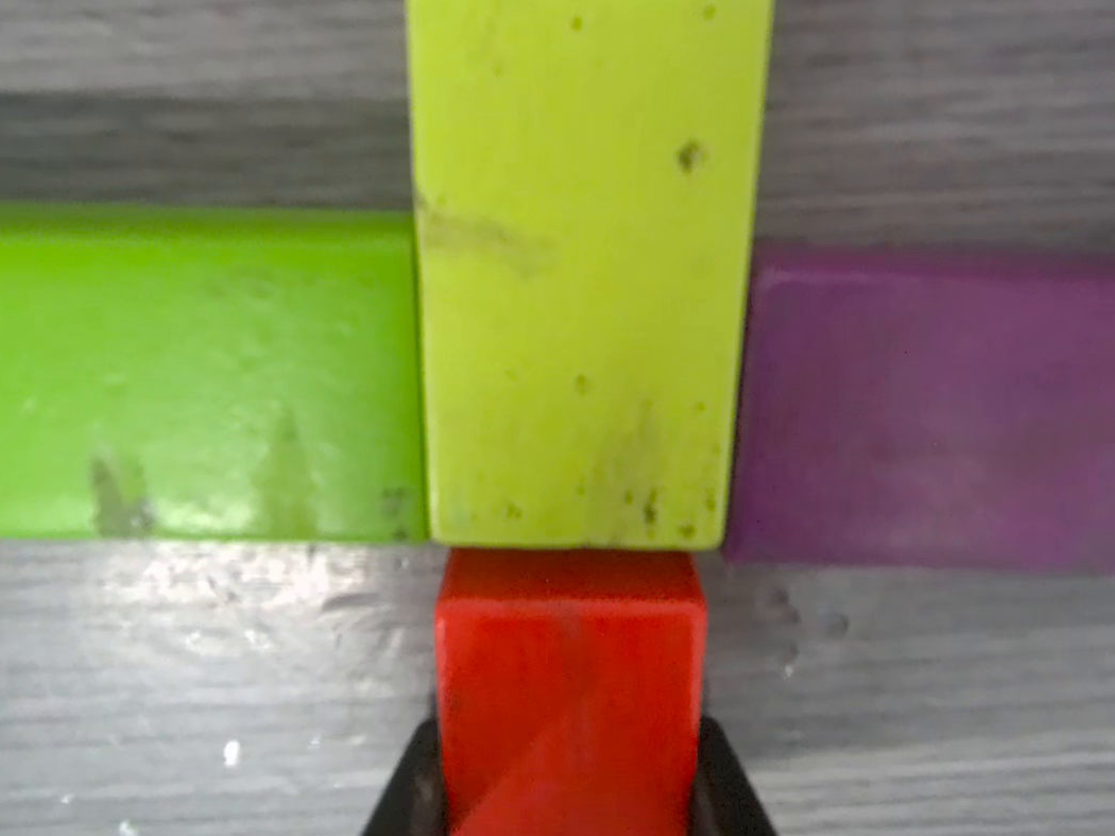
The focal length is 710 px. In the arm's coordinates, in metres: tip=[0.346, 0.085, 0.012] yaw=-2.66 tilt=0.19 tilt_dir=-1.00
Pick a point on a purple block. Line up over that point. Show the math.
Purple block: at (1049, 422)
Spot straight below the gripper: (584, 753)
Error right in the image ≈ 0.044 m
Error up in the image ≈ 0.049 m
Image right, in the arm's axes = (cos(yaw), sin(yaw)) = (cos(-2.66), sin(-2.66)) = (-0.886, -0.463)
Image up, in the arm's axes = (-sin(yaw), cos(yaw)) = (0.463, -0.886)
Move = error right · image right + error up · image up = 0.044 · (-0.886, -0.463) + 0.049 · (0.463, -0.886) = (-0.016, -0.064) m
Target = tip + move = (0.346, 0.085) + (-0.016, -0.064) = (0.330, 0.021) m
Length of the move = √((-0.016)² + (-0.064)²) = 0.066 m
Lined up before moving (within 0.02 m)? 0.066 ≥ 0.02, so no
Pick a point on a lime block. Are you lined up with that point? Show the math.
Lime block: at (587, 167)
Spot straight below the gripper: (584, 753)
Error right in the image ≈ 0.000 m
Error up in the image ≈ 0.072 m
Image right, in the arm's axes = (cos(yaw), sin(yaw)) = (cos(-2.66), sin(-2.66)) = (-0.886, -0.463)
Image up, in the arm's axes = (-sin(yaw), cos(yaw)) = (0.463, -0.886)
Move = error right · image right + error up · image up = 0.000 · (-0.886, -0.463) + 0.072 · (0.463, -0.886) = (0.033, -0.064) m
Target = tip + move = (0.346, 0.085) + (0.033, -0.064) = (0.379, 0.021) m
Length of the move = √(0.033² + (-0.064)²) = 0.072 m
Lined up (within 0.02 m)? 0.072 ≥ 0.02, so no
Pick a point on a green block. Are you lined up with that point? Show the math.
Green block: at (90, 376)
Spot straight below the gripper: (584, 753)
Error right in the image ≈ -0.044 m
Error up in the image ≈ 0.054 m
Image right, in the arm's axes = (cos(yaw), sin(yaw)) = (cos(-2.66), sin(-2.66)) = (-0.886, -0.463)
Image up, in the arm's axes = (-sin(yaw), cos(yaw)) = (0.463, -0.886)
Move = error right · image right + error up · image up = -0.044 · (-0.886, -0.463) + 0.054 · (0.463, -0.886) = (0.064, -0.027) m
Target = tip + move = (0.346, 0.085) + (0.064, -0.027) = (0.410, 0.058) m
Length of the move = √(0.064² + (-0.027)²) = 0.069 m
Lined up (within 0.02 m)? 0.069 ≥ 0.02, so no
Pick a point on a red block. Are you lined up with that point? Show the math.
Red block: at (571, 663)
Spot straight below the gripper: (584, 753)
Error right in the image ≈ -0.001 m
Error up in the image ≈ 0.026 m
Image right, in the arm's axes = (cos(yaw), sin(yaw)) = (cos(-2.66), sin(-2.66)) = (-0.886, -0.463)
Image up, in the arm's axes = (-sin(yaw), cos(yaw)) = (0.463, -0.886)
Move = error right · image right + error up · image up = -0.001 · (-0.886, -0.463) + 0.026 · (0.463, -0.886) = (0.013, -0.023) m
Target = tip + move = (0.346, 0.085) + (0.013, -0.023) = (0.359, 0.062) m
Length of the move = √(0.013² + (-0.023)²) = 0.026 m
Lined up (within 0.02 m)? 0.026 ≥ 0.02, so no
